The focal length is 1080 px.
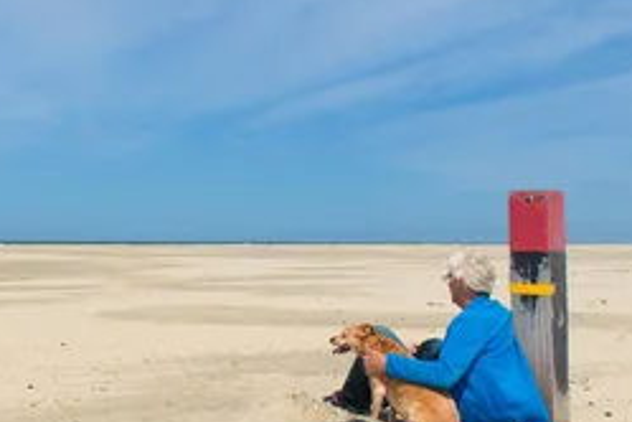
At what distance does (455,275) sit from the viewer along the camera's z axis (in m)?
9.00

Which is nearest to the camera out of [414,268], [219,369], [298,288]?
[219,369]

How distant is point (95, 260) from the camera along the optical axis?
2332 inches

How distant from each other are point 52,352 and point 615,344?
8.13m

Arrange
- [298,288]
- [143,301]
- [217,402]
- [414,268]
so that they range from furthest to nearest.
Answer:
1. [414,268]
2. [298,288]
3. [143,301]
4. [217,402]

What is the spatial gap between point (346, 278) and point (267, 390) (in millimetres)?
24824

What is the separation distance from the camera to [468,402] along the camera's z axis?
8862mm

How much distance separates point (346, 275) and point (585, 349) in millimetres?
22922

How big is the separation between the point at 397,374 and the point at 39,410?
12.4 ft

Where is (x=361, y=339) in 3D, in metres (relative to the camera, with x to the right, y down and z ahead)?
(0.37, 1.08, 9.34)

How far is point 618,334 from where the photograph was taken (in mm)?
17869

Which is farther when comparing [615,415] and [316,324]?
[316,324]

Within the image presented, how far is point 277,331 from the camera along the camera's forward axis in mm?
18028

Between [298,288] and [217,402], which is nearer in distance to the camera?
[217,402]

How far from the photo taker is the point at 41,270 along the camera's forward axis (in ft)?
142

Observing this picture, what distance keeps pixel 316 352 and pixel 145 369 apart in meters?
2.81

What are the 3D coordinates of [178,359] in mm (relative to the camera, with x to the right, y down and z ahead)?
(-1839, 1978, 14429)

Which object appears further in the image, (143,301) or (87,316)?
(143,301)

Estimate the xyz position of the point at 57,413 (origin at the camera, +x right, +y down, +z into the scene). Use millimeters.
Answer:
(-2498, 1947, 10338)

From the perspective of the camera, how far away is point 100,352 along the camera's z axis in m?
15.1

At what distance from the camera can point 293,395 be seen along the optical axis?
11270mm

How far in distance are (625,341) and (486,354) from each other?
28.3 feet

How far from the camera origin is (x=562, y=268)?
8.77m
